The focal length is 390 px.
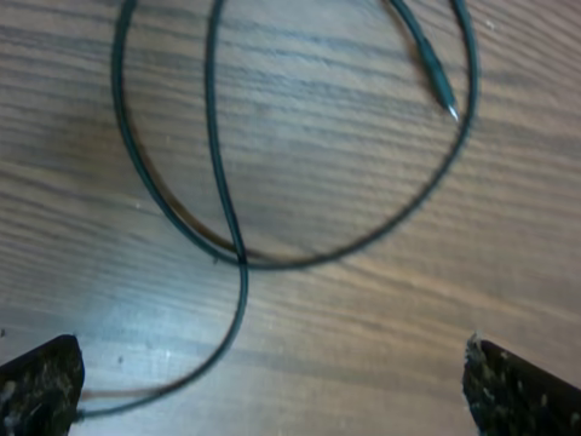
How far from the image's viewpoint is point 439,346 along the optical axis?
0.854 feet

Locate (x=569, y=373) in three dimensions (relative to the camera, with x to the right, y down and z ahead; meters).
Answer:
(0.208, 0.116, 0.298)

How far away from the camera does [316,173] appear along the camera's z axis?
20.2cm

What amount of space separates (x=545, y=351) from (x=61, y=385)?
312 millimetres

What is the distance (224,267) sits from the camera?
20.7 centimetres

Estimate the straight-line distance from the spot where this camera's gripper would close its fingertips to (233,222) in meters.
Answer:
0.111

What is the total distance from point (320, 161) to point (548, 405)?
0.148m

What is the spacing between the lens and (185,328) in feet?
0.704

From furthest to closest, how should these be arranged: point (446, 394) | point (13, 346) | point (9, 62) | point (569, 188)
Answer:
1. point (446, 394)
2. point (569, 188)
3. point (13, 346)
4. point (9, 62)

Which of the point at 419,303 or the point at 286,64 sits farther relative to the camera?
the point at 419,303

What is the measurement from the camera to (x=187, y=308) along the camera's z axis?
8.29 inches

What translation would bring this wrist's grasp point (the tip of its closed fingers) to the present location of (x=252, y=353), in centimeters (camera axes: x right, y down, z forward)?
(-1.8, 4.5, 13.4)

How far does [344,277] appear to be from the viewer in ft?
0.742

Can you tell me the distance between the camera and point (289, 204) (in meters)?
0.204

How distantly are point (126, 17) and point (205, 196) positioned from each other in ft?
0.276

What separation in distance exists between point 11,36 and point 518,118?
246 millimetres

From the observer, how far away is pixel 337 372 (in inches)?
9.78

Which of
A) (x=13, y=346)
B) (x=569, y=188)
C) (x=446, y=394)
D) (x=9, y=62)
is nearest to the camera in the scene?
(x=9, y=62)

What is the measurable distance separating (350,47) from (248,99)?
5.4 centimetres

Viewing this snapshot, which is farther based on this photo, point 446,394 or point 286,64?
point 446,394

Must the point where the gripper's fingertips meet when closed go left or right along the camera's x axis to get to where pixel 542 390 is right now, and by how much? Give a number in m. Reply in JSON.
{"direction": "right", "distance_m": 0.049}

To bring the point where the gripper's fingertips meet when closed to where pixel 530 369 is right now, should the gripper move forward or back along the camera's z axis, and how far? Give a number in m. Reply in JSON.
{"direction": "back", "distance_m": 0.018}

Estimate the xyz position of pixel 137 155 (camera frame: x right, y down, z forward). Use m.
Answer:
(-0.070, -0.029, 0.178)

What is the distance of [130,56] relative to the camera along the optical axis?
165 millimetres

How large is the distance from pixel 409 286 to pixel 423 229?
1.44 inches

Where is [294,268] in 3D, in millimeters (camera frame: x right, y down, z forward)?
(2, 28, 217)

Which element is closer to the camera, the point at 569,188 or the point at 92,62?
the point at 92,62
